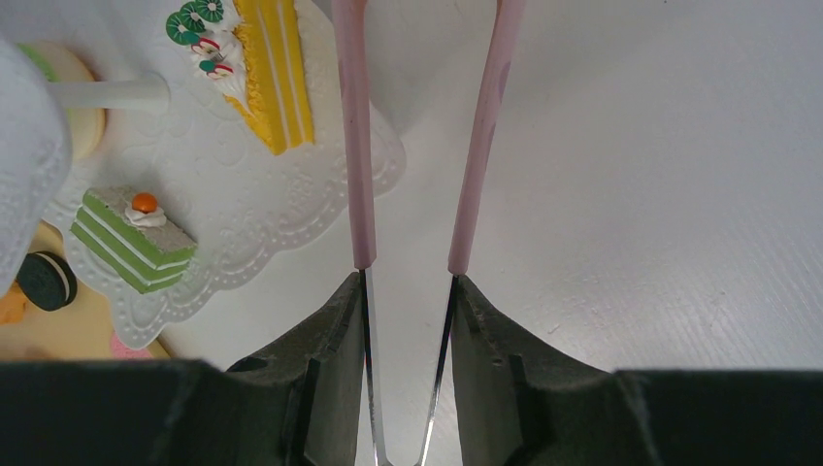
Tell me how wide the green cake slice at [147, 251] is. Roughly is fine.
4 cm
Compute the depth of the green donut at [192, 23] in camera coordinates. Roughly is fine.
18 cm
